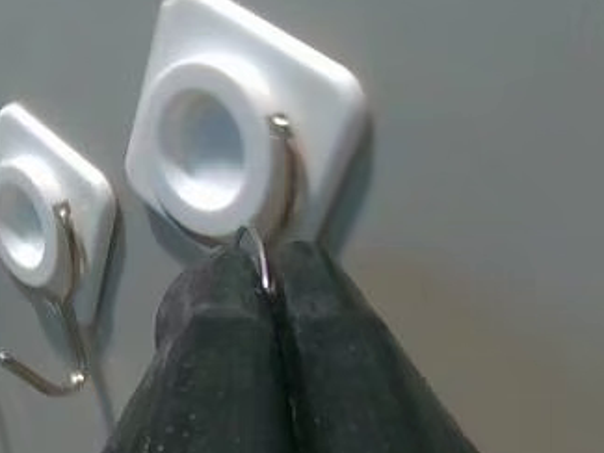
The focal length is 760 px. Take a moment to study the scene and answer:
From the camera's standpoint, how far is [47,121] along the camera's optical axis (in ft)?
0.55

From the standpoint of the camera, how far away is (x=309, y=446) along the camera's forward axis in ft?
0.21

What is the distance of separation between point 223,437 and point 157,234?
9.8 cm

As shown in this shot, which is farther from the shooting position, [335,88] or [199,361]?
[335,88]

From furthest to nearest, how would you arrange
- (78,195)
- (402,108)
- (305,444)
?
(78,195) → (402,108) → (305,444)

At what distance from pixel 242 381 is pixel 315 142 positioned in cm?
5.7

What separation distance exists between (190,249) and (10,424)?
4.25 inches

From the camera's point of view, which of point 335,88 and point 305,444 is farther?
point 335,88

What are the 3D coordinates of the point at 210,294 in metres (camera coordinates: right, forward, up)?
(-0.010, 0.079, -0.007)

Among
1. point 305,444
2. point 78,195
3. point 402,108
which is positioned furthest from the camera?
point 78,195

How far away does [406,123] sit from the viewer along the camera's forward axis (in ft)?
0.36

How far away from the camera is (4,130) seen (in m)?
0.17

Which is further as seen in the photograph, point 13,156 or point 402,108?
point 13,156

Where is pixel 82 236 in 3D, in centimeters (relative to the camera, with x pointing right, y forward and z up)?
(-5.0, 16.6, -0.2)

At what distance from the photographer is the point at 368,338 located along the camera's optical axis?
2.88 inches

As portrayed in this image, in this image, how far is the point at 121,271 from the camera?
0.549ft

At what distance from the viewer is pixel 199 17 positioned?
12.5 cm

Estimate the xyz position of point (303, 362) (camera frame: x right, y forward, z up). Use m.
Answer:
(0.000, 0.072, -0.013)

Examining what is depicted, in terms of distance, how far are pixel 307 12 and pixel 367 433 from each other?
7.3cm

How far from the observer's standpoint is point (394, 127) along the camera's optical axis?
112 mm

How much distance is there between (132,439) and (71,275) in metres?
0.12

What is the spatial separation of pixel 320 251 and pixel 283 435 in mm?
34

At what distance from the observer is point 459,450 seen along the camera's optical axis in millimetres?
65
